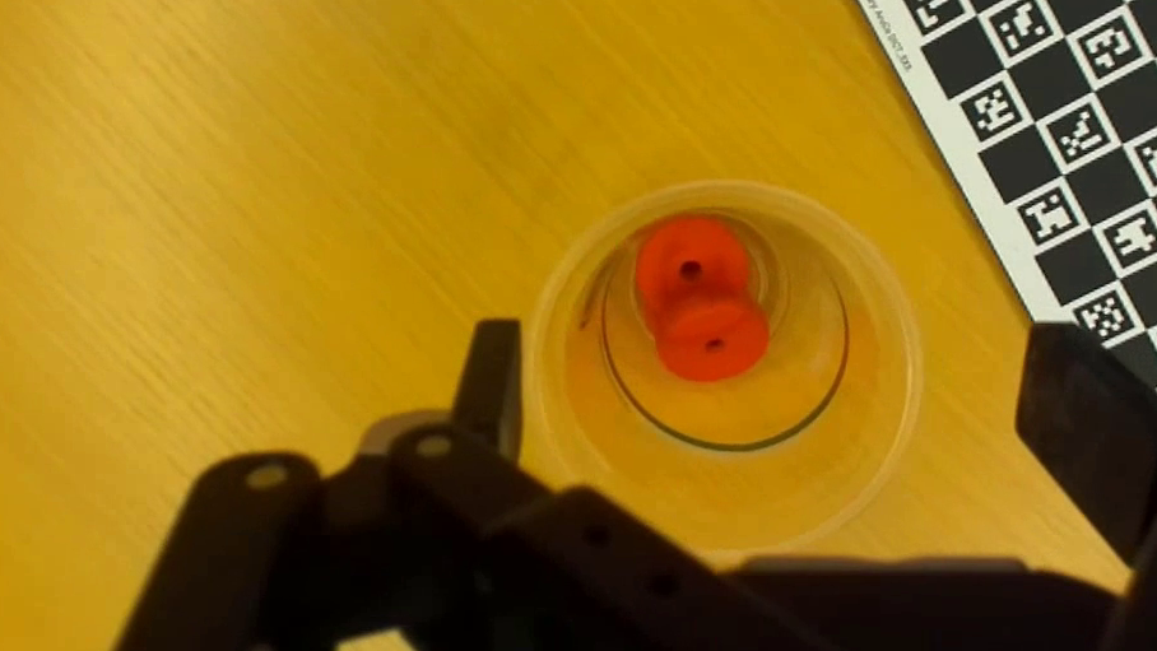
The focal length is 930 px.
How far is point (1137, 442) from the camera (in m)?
0.126
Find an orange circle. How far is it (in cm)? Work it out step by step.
Position in the image: (693, 255)
Opposite edges: (637, 287), (738, 240)
Size in the image = √((738 − 637)² + (287 − 240)²) = 111 px
Actual size ≈ 3.7 cm
Depth = focal length × actual size ÷ size in the image = 930 × 3.7 ÷ 111 = 31.0 cm
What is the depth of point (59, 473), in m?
0.369
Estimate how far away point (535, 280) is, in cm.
33.6
